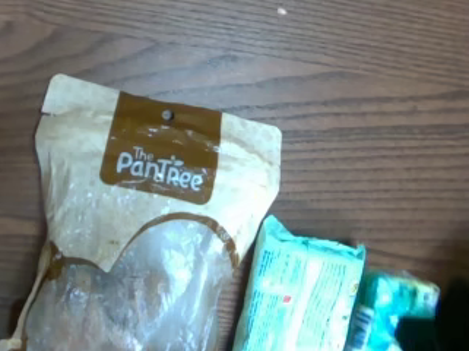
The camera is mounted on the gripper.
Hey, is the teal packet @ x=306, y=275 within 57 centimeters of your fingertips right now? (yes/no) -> Yes.
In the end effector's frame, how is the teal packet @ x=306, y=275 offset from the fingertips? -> Right by 7.6 centimeters, then down by 14.2 centimeters, then forward by 16.3 centimeters.
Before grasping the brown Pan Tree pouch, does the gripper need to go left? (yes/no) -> Yes.
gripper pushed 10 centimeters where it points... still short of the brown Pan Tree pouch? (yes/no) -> Yes.
